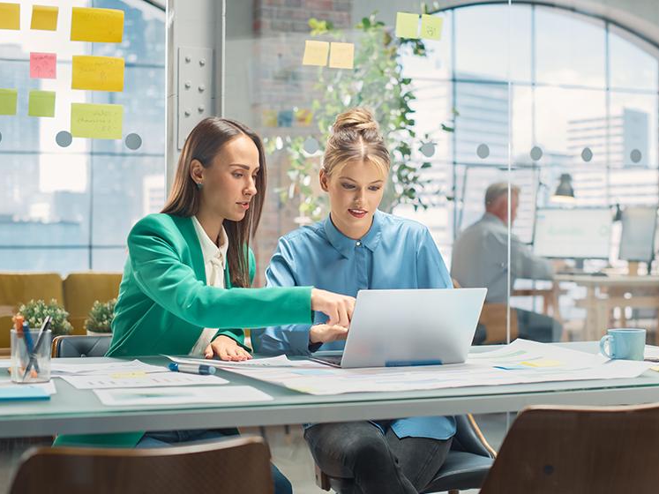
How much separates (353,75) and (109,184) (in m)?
1.24

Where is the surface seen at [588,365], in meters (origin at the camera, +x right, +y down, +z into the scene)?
(0.55, 0.25, 1.92)

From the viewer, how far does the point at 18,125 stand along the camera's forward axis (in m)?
3.82

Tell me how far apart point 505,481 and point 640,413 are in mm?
249

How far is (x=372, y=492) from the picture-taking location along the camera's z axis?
1.82 metres

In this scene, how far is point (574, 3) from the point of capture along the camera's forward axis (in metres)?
4.79

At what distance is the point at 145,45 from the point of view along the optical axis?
4106 millimetres

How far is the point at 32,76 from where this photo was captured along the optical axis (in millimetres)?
3818

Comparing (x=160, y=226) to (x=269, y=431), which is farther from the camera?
(x=269, y=431)

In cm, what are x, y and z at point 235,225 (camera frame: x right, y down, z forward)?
(-24, -5, 233)

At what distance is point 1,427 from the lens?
4.35ft

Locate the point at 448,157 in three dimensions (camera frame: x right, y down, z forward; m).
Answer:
(0.59, -0.44, 4.50)

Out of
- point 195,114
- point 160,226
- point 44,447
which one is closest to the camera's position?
point 44,447

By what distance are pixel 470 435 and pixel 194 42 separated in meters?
2.34

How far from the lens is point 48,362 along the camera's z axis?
5.49 ft

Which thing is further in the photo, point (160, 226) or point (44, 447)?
point (160, 226)

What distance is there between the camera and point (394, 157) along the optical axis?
439cm

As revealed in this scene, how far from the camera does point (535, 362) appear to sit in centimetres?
197

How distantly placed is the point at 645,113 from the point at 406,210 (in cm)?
150

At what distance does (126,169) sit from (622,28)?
271cm

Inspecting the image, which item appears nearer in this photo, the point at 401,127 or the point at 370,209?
the point at 370,209

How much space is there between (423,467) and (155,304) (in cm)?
72

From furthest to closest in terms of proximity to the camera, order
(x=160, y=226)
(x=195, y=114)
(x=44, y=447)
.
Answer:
1. (x=195, y=114)
2. (x=160, y=226)
3. (x=44, y=447)
